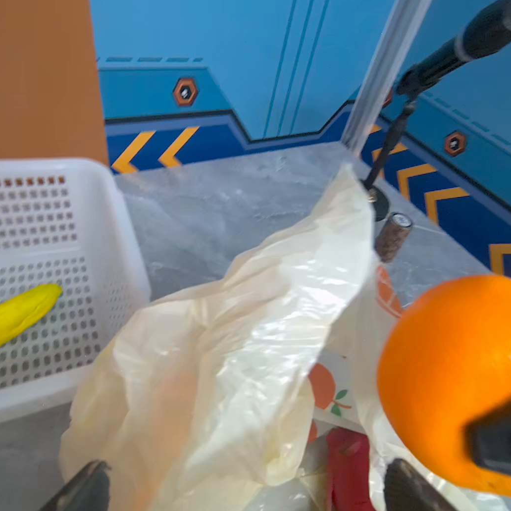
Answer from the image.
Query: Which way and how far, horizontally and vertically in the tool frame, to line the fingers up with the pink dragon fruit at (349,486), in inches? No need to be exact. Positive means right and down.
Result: +3, +7
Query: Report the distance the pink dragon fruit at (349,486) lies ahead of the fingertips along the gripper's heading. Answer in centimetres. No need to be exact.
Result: 12
